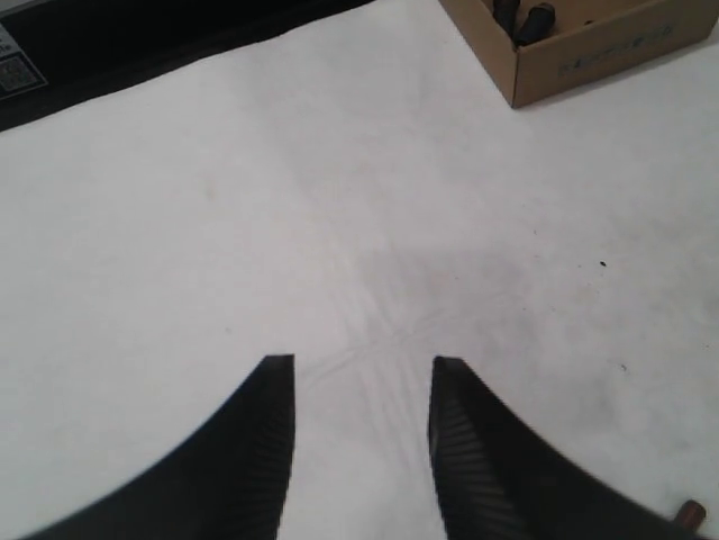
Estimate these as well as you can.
Distance of the surface at column 544, row 277 relative to the surface at column 409, row 226? In inches, please. Number only. Answer: 3.4
How far apart are the surface at column 480, row 84 and the surface at column 402, row 167 in real space, point to point? In inches, please. Number only. Answer: 3.6
What distance is the surface at column 162, row 177 from the camera at? In inches, please. Number only. Answer: 16.0
From the camera's point of view, is the surface at column 466, row 475 or the surface at column 480, row 84 farther away? Answer: surface at column 480, row 84
Give me the direct distance from the surface at column 32, row 232 to the surface at column 162, row 177. In inches, please. Number only. Answer: 3.8
Quick one: the surface at column 32, row 232 or the surface at column 544, row 277, which is farther out from the camera? Answer: surface at column 32, row 232
Tell me how far into the scene the surface at column 402, row 167 sits, measured from the camera. In inches, please. Number only. Answer: 15.0
What's the distance to the surface at column 409, row 226 from the camera position? In inches, please. Number only. Answer: 14.0
